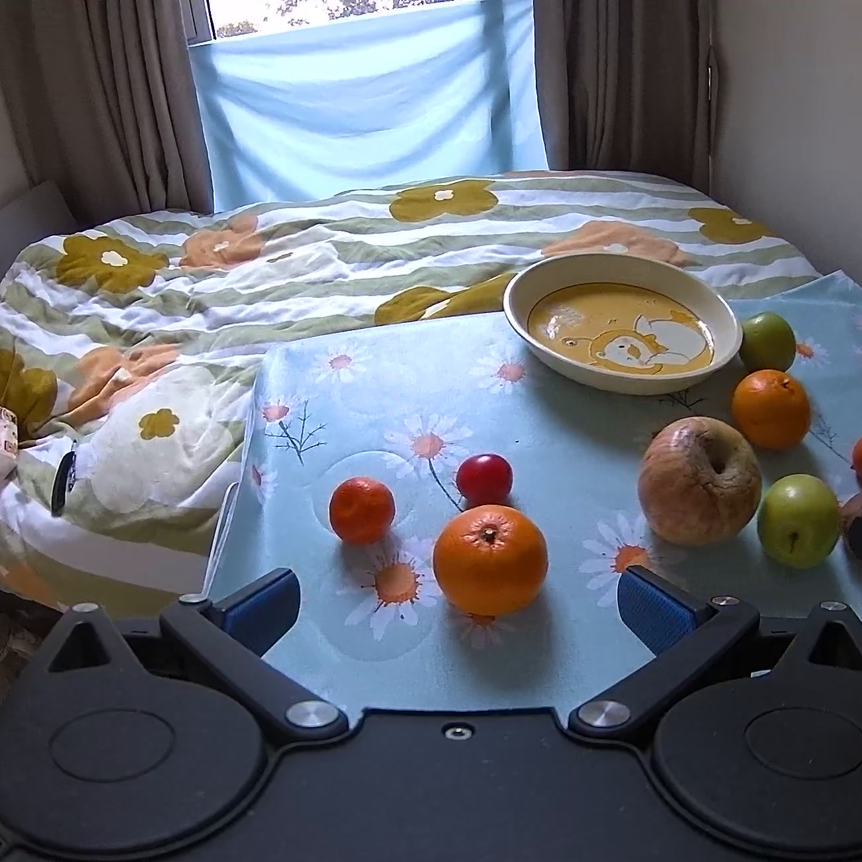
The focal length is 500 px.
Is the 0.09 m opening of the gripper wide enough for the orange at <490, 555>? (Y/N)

Y

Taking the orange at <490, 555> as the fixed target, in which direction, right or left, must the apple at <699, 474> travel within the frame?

left

